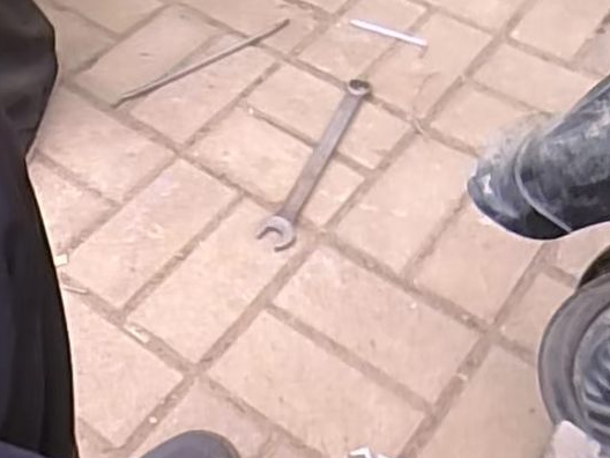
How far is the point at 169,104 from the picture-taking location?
99.4 cm

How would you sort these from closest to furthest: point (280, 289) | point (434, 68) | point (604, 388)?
1. point (604, 388)
2. point (280, 289)
3. point (434, 68)

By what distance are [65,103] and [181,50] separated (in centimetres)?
16.7

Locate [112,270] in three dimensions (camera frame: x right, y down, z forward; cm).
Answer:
(-20.1, 4.3, 84.2)

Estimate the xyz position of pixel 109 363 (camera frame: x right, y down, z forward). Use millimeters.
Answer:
(-186, 128, 768)

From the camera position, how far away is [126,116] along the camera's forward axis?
3.237ft

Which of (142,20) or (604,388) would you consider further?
(142,20)

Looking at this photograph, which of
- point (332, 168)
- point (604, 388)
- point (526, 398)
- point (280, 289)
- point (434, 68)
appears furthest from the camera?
point (434, 68)

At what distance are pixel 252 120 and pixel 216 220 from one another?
15.5cm

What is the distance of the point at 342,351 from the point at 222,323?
12.1 centimetres

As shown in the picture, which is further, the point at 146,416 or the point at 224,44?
the point at 224,44

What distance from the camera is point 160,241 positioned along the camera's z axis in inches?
34.13

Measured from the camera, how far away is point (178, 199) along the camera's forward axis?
899mm

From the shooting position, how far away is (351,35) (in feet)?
3.535

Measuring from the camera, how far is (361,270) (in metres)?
0.840

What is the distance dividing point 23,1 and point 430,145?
18.91 inches

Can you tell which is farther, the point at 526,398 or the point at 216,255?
the point at 216,255

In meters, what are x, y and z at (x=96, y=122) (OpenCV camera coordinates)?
(-0.257, -0.131, 0.985)

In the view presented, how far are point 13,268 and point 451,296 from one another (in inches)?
21.97

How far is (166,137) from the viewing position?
3.155ft

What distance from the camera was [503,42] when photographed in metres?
1.065

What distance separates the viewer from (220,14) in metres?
1.106

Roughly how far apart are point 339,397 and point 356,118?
36.0cm
